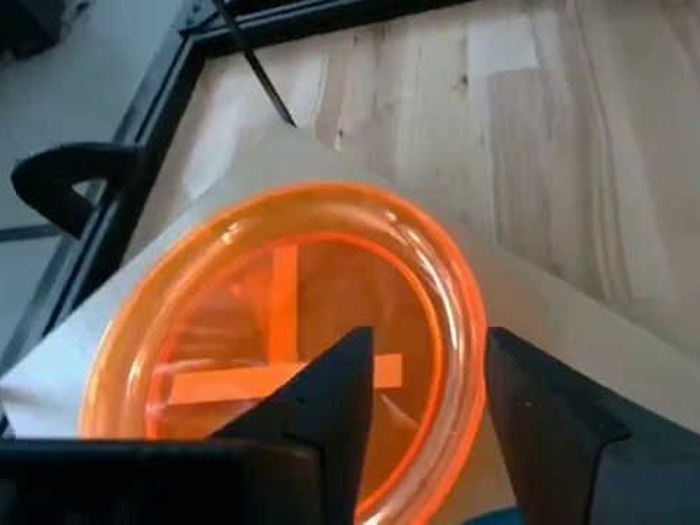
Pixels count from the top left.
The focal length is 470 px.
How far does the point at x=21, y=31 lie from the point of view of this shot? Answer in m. Looks like 2.71 meters.
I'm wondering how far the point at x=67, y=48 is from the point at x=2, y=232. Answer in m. About 1.26 meters apart.
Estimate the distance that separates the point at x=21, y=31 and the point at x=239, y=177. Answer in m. Looks like 3.23 meters.
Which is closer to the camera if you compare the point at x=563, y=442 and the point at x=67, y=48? The point at x=563, y=442 sits closer.
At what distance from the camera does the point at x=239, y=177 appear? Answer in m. It's roughly 0.25 meters from the lens.
